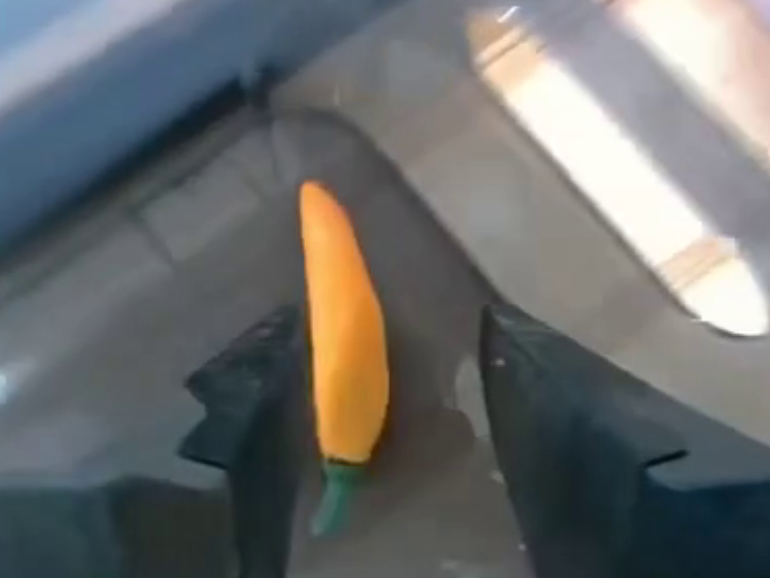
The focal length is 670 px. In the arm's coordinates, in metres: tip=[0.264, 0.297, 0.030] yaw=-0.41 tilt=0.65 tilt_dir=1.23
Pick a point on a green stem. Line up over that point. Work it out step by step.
Green stem: at (336, 496)
Spot straight below the gripper: (398, 356)
Gap right in the picture ≈ -0.013 m
Gap up in the picture ≈ -0.028 m
Picture right, in the arm's axes = (cos(yaw), sin(yaw)) = (cos(-0.41), sin(-0.41)) = (0.917, -0.399)
Picture up, in the arm's axes = (-sin(yaw), cos(yaw)) = (0.399, 0.917)
Move = gap right × picture right + gap up × picture up = -0.013 × (0.917, -0.399) + (-0.028) × (0.399, 0.917) = (-0.023, -0.020) m
Goal = tip + move = (0.264, 0.297) + (-0.023, -0.020) = (0.241, 0.277) m
Distance to move = √((-0.023)² + (-0.020)²) = 0.030 m
Lined up to begin with (within 0.02 m)? 0.030 ≥ 0.02, so no
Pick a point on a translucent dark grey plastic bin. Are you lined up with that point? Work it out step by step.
Translucent dark grey plastic bin: at (48, 195)
Spot straight below the gripper: (398, 356)
Gap right in the picture ≈ -0.073 m
Gap up in the picture ≈ 0.032 m
Picture right, in the arm's axes = (cos(yaw), sin(yaw)) = (cos(-0.41), sin(-0.41)) = (0.917, -0.399)
Picture up, in the arm's axes = (-sin(yaw), cos(yaw)) = (0.399, 0.917)
Move = gap right × picture right + gap up × picture up = -0.073 × (0.917, -0.399) + 0.032 × (0.399, 0.917) = (-0.054, 0.058) m
Goal = tip + move = (0.264, 0.297) + (-0.054, 0.058) = (0.210, 0.355) m
Distance to move = √((-0.054)² + 0.058²) = 0.079 m
Lined up (within 0.02 m)? 0.079 ≥ 0.02, so no
